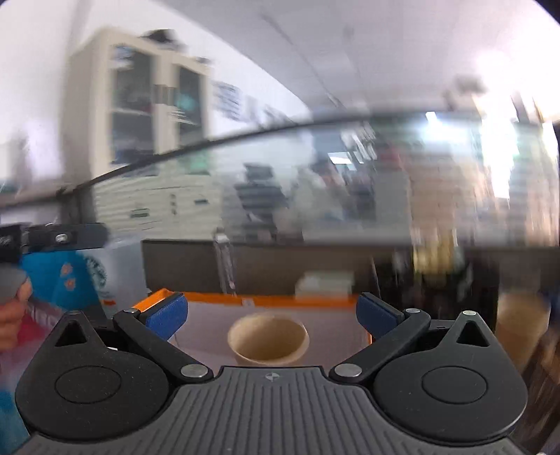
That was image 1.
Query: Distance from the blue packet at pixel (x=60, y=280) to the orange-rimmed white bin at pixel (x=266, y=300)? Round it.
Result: about 50 cm
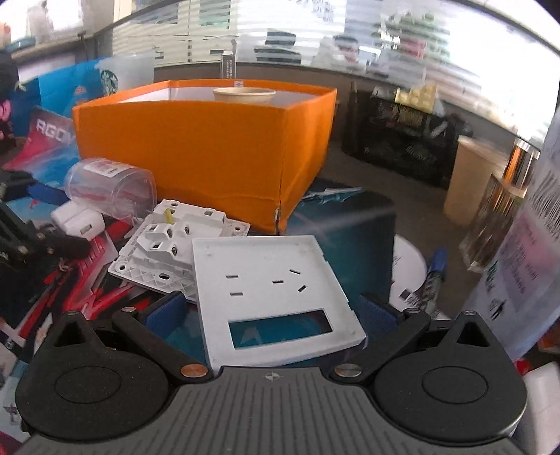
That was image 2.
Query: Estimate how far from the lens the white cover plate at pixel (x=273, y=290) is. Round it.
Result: about 14 cm
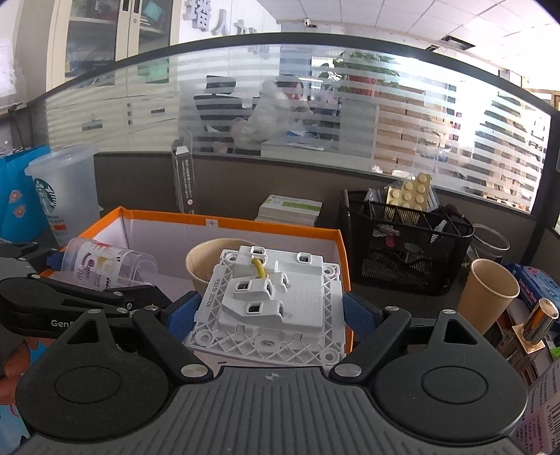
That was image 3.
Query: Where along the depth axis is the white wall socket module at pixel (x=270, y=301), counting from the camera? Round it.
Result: about 11 cm
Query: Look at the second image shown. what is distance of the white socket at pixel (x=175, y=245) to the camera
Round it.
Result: about 16 cm
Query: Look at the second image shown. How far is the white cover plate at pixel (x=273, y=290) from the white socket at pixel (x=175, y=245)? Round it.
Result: about 7 cm
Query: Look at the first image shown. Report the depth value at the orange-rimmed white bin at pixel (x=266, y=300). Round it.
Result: about 30 cm
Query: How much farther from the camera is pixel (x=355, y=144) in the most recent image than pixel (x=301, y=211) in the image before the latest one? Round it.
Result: 13 cm
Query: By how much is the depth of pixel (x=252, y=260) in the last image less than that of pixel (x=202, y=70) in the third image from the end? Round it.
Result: 123 cm
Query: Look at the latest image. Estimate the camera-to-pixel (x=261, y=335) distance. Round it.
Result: about 11 cm
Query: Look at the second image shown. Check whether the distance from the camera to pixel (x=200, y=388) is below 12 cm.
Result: yes
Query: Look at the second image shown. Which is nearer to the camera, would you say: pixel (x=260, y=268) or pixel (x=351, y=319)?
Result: pixel (x=351, y=319)
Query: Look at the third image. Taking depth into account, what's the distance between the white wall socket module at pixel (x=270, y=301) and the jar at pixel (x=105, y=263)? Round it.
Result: about 15 cm
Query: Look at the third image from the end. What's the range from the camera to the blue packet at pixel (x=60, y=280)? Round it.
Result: about 45 cm
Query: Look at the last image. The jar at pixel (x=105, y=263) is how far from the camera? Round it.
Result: about 18 cm
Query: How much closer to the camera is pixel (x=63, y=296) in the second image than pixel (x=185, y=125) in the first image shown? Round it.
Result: 114 cm
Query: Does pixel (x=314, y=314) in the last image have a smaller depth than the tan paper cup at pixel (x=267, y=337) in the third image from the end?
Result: yes
